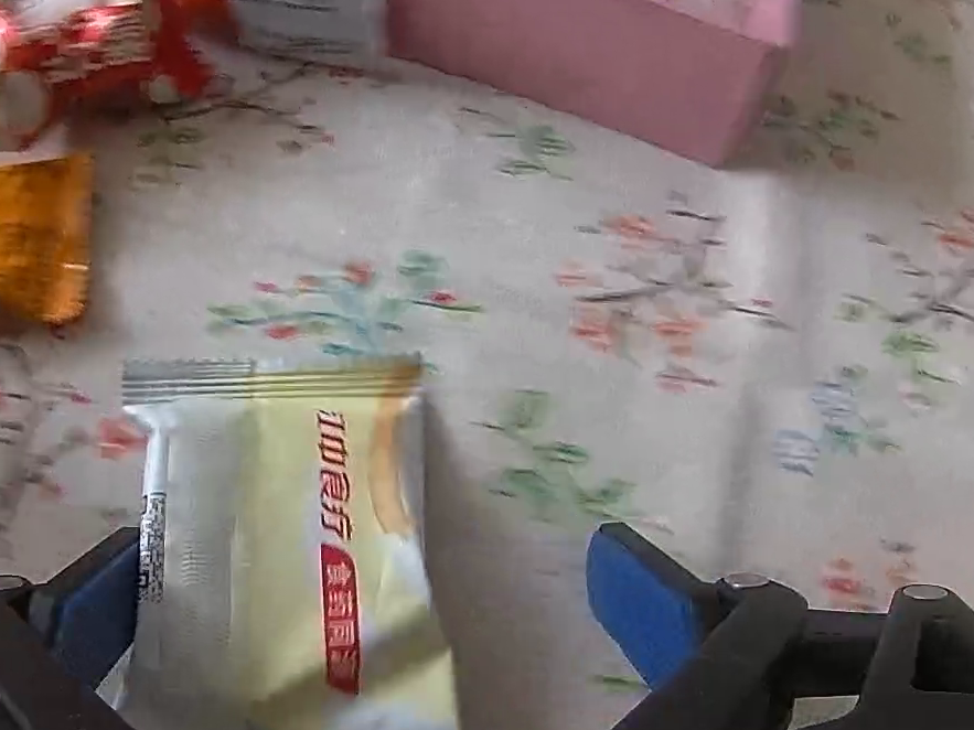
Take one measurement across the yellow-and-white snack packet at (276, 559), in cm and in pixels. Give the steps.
True size ≈ 4.4 cm
Edges: (142, 559), (425, 559)
Size in pixels = 425 − 142 = 283 px
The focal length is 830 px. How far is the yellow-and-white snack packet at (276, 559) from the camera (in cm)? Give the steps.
Depth = focal length × true size ÷ size in pixels = 830 × 4.4 ÷ 283 = 12.9 cm
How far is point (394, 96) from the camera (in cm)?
21.5
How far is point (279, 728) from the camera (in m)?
0.11
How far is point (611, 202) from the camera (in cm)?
19.7
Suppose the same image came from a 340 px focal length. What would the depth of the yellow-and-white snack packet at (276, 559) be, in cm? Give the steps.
Depth = focal length × true size ÷ size in pixels = 340 × 4.4 ÷ 283 = 5.3 cm
